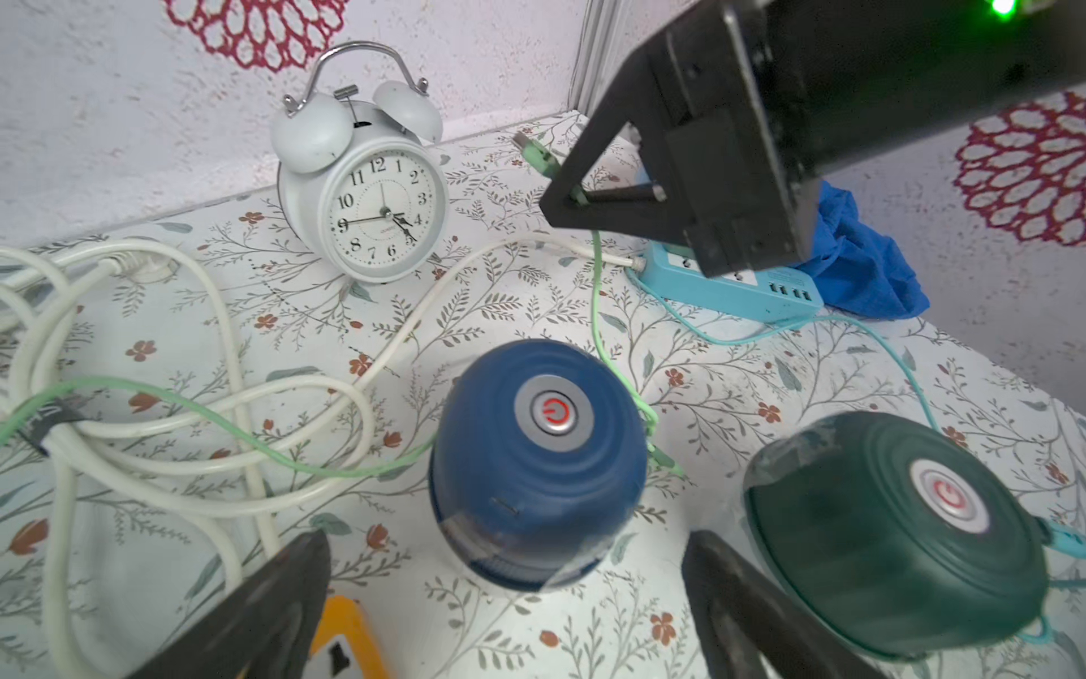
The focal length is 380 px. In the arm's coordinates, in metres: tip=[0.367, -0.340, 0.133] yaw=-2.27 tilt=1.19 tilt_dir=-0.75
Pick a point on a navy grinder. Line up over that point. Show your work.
Navy grinder: at (538, 464)
Going straight down, the gripper lands at: (485, 620)
Offset right in the image ~ 0.009 m
Offset up in the image ~ 0.027 m
Image right, in the arm's axes = (cos(yaw), sin(yaw)) = (cos(-2.27), sin(-2.27)) = (-0.644, -0.765)
Image up, in the arm's axes = (-sin(yaw), cos(yaw)) = (0.765, -0.644)
Move = offset right * image right + offset up * image up = 0.009 * (-0.644, -0.765) + 0.027 * (0.765, -0.644) = (0.015, -0.024) m
Goal = tip + move = (0.367, -0.340) + (0.015, -0.024) = (0.382, -0.364) m
Length of the move = sqrt(0.015**2 + (-0.024)**2) = 0.028 m
Lined up before moving (within 0.02 m)? 0.028 >= 0.02, so no
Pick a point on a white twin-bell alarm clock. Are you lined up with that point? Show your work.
White twin-bell alarm clock: at (363, 194)
Going straight down, the gripper lands at: (485, 620)
Offset right in the image ~ -0.092 m
Offset up in the image ~ 0.197 m
Image right, in the arm's axes = (cos(yaw), sin(yaw)) = (cos(-2.27), sin(-2.27)) = (-0.644, -0.765)
Image up, in the arm's axes = (-sin(yaw), cos(yaw)) = (0.765, -0.644)
Move = offset right * image right + offset up * image up = -0.092 * (-0.644, -0.765) + 0.197 * (0.765, -0.644) = (0.210, -0.056) m
Goal = tip + move = (0.367, -0.340) + (0.210, -0.056) = (0.577, -0.396) m
Length of the move = sqrt(0.210**2 + (-0.056)**2) = 0.217 m
Lined up (within 0.02 m)? 0.217 >= 0.02, so no
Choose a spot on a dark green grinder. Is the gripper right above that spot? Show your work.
Dark green grinder: at (892, 546)
Going straight down, the gripper lands at: (485, 620)
Offset right in the image ~ 0.137 m
Offset up in the image ~ 0.009 m
Image right, in the arm's axes = (cos(yaw), sin(yaw)) = (cos(-2.27), sin(-2.27)) = (-0.644, -0.765)
Image up, in the arm's axes = (-sin(yaw), cos(yaw)) = (0.765, -0.644)
Move = offset right * image right + offset up * image up = 0.137 * (-0.644, -0.765) + 0.009 * (0.765, -0.644) = (-0.081, -0.111) m
Goal = tip + move = (0.367, -0.340) + (-0.081, -0.111) = (0.286, -0.451) m
Length of the move = sqrt((-0.081)**2 + (-0.111)**2) = 0.137 m
Lined up (within 0.02 m)? 0.137 >= 0.02, so no
